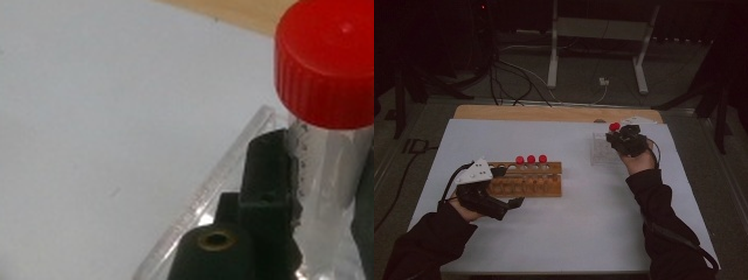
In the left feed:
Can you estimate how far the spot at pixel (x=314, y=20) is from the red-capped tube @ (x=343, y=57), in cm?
approximately 0.7cm
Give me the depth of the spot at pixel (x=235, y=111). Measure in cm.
approximately 26.7cm
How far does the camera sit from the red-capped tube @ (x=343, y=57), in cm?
approximately 5.0cm
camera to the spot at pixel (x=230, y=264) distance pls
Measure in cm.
approximately 6.5cm
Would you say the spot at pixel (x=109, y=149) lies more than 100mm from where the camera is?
yes
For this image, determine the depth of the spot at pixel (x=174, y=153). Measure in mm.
approximately 255mm
